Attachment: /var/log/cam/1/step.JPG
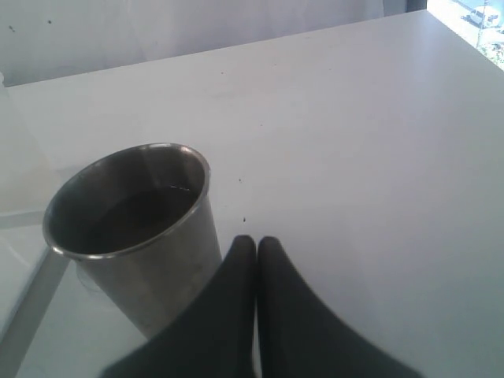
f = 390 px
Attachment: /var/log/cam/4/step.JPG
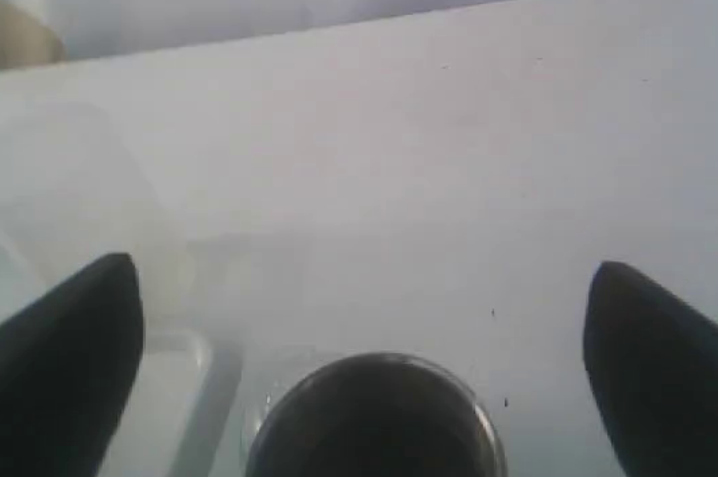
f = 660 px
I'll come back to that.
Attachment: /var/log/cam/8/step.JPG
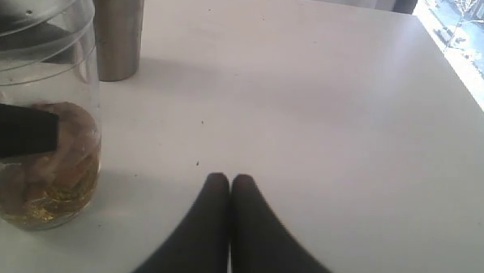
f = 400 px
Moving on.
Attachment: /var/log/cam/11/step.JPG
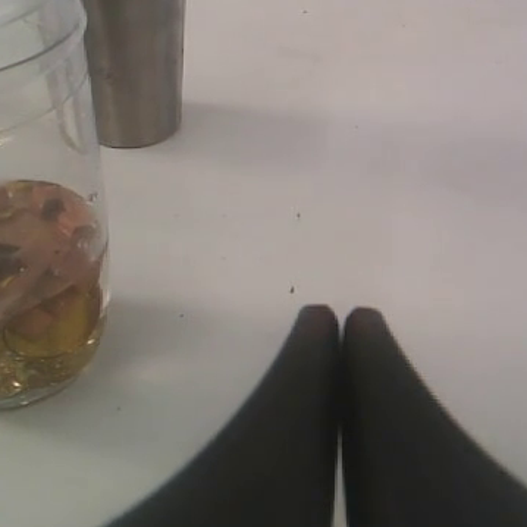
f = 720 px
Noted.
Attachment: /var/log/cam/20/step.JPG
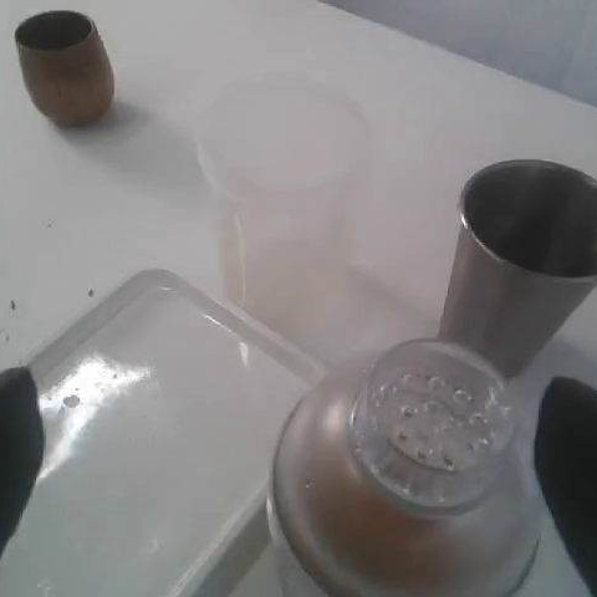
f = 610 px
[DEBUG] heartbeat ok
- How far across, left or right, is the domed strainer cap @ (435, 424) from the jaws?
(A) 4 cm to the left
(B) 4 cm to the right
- (B)
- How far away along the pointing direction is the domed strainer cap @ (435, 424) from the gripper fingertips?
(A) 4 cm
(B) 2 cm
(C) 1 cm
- (A)
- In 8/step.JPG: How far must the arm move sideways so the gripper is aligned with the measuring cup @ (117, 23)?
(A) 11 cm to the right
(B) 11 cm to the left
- (B)
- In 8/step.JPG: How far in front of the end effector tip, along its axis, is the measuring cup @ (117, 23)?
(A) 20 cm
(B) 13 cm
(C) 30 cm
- (C)
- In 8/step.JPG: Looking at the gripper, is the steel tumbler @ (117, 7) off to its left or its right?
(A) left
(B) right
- (A)
